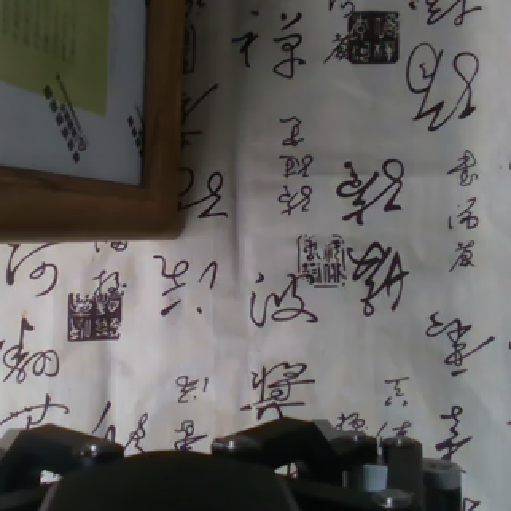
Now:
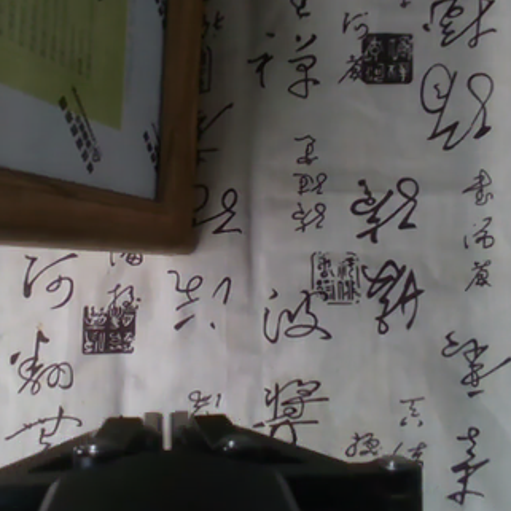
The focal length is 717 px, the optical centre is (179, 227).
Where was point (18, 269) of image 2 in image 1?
[0, 256]
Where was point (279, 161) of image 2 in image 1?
[264, 143]
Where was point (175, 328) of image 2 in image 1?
[162, 314]
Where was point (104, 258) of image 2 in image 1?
[88, 244]
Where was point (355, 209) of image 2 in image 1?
[341, 191]
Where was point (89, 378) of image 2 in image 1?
[76, 365]
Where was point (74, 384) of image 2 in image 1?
[60, 371]
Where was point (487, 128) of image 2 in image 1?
[472, 108]
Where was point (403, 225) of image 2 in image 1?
[388, 207]
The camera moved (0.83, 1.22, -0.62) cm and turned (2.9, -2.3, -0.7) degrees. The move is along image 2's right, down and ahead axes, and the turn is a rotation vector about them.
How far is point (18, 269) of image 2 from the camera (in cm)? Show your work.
Match in image 1: (0, 256)
Lens distortion: small
Without the rotation = (0, 256) rotated by (-2.9, 2.3, 0.7) degrees = (29, 290)
Disparity in y = 290 - 269 = 21 px
Pixels from centre = 290 - 227 = 63 px
Depth = (focal length * move down - pixels from centre * move ahead) / disparity = (717 * 1.22 - 63 * (-0.62)) / 21 = (874.74 - (-39.06)) / 21 = 913.8 / 21 = 43.5 cm
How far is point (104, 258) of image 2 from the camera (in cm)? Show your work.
Match in image 1: (88, 244)
Lens distortion: small
Without the rotation = (88, 244) rotated by (-2.9, 2.3, 0.7) degrees = (117, 279)
Disparity in y = 279 - 258 = 21 px
Pixels from centre = 279 - 227 = 52 px
Depth = (focal length * move down - pixels from centre * move ahead) / disparity = (717 * 1.22 - 52 * (-0.62)) / 21 = (874.74 - (-32.24)) / 21 = 906.98 / 21 = 43.2 cm
